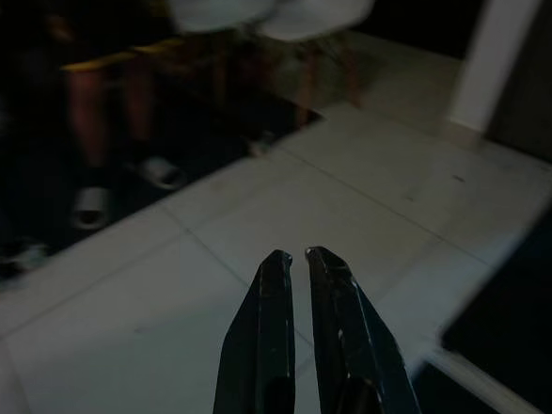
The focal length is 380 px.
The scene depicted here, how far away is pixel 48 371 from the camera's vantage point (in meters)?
0.89

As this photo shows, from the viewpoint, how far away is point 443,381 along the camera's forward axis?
835mm

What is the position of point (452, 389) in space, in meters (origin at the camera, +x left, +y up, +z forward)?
(-0.382, -0.393, 0.824)

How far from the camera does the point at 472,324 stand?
91.8cm

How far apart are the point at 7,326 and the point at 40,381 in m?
0.20

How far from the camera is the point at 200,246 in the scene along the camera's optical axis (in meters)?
1.15

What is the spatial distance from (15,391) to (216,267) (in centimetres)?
53.9

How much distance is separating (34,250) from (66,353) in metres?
0.33

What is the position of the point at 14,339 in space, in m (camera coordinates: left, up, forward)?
(0.650, -0.329, 0.944)

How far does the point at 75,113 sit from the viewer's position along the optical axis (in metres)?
1.05

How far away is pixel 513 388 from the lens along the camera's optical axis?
819 millimetres

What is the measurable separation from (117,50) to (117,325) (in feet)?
2.32

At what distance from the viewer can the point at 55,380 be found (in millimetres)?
872

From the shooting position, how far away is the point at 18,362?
0.90 metres

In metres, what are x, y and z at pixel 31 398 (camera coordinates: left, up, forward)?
(0.546, -0.427, 0.847)

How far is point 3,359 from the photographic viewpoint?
0.91 meters
